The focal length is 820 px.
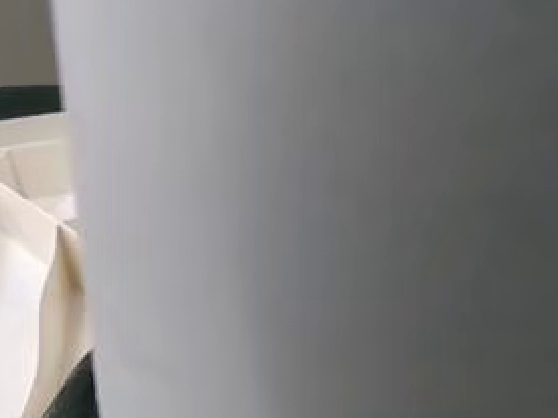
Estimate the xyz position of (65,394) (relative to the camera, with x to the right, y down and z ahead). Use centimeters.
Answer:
(-2.0, 1.7, 7.6)

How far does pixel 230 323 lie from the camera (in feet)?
0.168

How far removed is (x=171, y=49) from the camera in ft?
0.156

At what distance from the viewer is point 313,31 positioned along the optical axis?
0.044 metres

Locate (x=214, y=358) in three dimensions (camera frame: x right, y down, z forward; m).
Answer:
(-0.004, 0.010, 0.052)

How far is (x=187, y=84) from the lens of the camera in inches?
1.87

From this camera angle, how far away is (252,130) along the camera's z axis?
0.047 meters

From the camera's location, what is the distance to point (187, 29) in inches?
1.83

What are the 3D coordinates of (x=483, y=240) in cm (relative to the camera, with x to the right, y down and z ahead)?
(1.2, 0.2, 4.7)

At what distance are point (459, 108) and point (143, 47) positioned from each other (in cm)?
1.9

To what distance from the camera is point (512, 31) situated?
0.044 metres

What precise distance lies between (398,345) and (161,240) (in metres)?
0.016

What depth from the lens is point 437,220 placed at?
47mm

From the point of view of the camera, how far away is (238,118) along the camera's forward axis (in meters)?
0.047
